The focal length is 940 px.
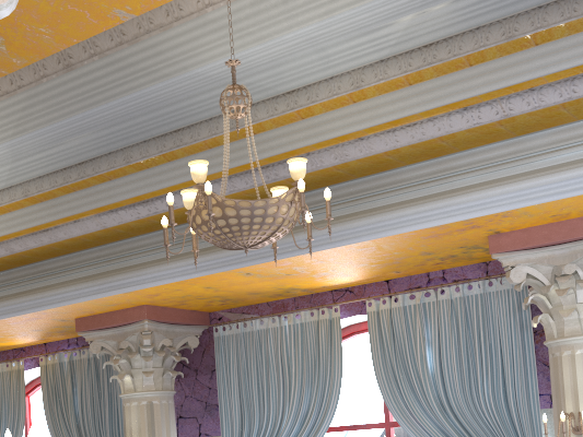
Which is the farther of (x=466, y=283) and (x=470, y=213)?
(x=466, y=283)

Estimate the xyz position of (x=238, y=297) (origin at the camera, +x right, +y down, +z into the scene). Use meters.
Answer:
(-0.54, 0.82, 9.65)

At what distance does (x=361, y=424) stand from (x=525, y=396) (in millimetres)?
2128

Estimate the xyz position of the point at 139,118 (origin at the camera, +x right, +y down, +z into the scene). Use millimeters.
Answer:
(-1226, -782, 7779)

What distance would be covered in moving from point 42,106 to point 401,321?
3822mm

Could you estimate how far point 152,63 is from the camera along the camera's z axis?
7.23m

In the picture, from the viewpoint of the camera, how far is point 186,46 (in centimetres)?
704

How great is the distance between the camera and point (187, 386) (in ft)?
34.5

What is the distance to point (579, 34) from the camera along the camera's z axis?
20.2 feet

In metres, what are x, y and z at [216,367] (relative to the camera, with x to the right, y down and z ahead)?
(-0.83, 1.64, 10.21)

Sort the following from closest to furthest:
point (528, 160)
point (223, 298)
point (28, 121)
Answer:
point (528, 160), point (28, 121), point (223, 298)

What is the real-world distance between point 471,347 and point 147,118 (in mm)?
3549

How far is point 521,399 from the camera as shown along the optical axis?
8.26 m

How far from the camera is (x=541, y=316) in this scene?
7.51 m

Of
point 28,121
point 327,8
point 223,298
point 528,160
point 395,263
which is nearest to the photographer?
point 327,8

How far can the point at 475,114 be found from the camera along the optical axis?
22.0 feet

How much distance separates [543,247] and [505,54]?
71.5 inches

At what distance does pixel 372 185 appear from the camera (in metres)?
7.76

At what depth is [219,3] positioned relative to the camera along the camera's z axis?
6.79 meters

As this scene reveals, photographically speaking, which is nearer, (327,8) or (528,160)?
(327,8)

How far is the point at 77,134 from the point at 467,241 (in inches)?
133

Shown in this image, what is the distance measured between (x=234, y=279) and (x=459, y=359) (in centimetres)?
221

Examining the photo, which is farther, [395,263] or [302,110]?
[395,263]
